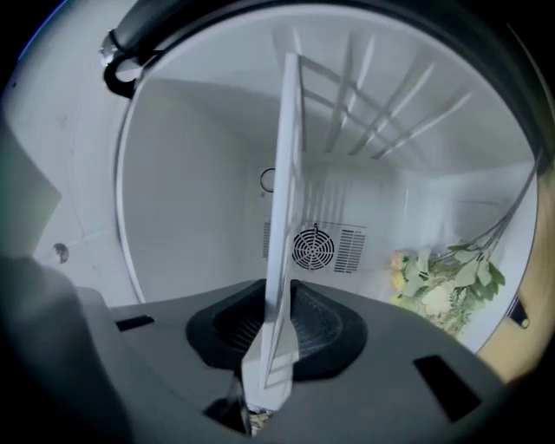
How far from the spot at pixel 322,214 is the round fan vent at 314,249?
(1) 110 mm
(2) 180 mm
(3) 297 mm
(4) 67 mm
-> 4
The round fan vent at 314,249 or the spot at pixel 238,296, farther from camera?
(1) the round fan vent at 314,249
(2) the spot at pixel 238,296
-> 1
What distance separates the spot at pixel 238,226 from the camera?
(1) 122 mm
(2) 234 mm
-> 2
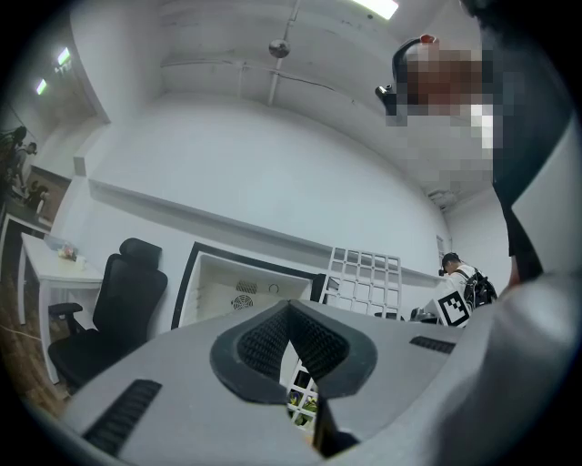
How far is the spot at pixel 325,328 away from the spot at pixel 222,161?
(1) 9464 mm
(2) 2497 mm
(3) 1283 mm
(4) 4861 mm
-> 3
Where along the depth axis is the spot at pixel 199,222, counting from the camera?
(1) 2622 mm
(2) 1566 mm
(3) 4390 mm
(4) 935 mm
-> 4
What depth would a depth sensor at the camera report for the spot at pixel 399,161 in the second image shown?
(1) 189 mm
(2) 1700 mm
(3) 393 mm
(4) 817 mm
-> 2
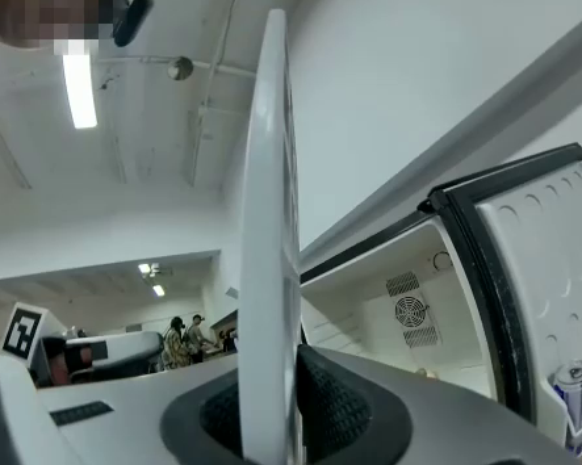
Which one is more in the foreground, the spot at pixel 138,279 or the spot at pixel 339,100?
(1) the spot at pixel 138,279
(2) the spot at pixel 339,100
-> 2
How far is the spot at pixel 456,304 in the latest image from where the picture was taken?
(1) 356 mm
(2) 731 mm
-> 1
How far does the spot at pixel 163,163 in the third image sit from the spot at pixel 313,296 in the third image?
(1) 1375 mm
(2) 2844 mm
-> 2
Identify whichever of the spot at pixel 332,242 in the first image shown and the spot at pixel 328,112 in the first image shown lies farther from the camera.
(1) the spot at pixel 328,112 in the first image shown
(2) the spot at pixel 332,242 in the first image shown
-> 2
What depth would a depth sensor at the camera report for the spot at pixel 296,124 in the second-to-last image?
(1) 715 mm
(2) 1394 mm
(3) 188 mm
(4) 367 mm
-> 2
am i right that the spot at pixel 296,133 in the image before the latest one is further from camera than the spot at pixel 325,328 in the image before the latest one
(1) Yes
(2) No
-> 1
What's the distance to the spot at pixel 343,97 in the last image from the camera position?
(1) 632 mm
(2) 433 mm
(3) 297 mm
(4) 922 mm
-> 4
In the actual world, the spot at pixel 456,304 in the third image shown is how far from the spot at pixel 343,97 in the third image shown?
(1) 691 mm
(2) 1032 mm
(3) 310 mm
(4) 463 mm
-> 2
